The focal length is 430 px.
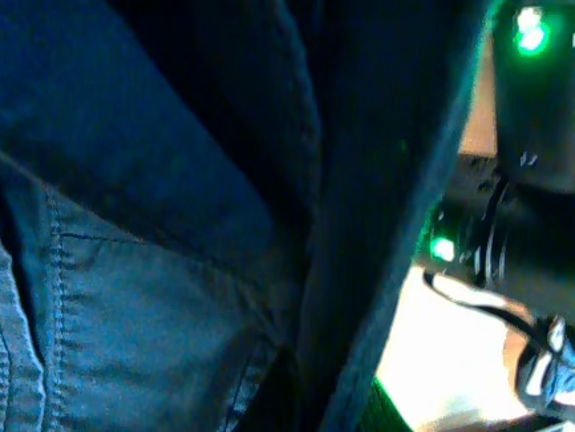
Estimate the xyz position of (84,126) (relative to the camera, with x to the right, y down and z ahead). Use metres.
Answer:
(-0.080, -0.035, 0.175)

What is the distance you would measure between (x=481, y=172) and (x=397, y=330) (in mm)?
248

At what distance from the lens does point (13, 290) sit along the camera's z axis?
0.219 metres

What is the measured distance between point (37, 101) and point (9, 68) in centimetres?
1.4

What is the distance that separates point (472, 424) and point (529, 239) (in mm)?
418

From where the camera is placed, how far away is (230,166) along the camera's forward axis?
186 mm

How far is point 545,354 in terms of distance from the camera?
0.446m

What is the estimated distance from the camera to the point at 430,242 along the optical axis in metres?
0.170

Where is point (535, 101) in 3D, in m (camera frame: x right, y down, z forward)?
(0.064, -0.030, 0.106)

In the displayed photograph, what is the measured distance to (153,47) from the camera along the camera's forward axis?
176mm

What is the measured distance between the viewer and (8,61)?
0.165 m

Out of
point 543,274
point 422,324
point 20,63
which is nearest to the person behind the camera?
point 543,274

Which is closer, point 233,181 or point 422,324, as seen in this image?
point 233,181

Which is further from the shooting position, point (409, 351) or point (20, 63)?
point (409, 351)

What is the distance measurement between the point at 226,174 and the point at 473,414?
1.418ft

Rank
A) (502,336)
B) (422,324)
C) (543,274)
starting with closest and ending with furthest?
(543,274)
(422,324)
(502,336)

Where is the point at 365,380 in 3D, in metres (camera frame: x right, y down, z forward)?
(0.014, 0.028, 0.074)

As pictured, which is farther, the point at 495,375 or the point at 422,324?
the point at 495,375

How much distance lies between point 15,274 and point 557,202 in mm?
237

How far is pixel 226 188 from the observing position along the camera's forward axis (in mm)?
186

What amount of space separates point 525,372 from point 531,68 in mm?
466

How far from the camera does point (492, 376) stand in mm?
458

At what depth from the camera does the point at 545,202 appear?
0.139 metres
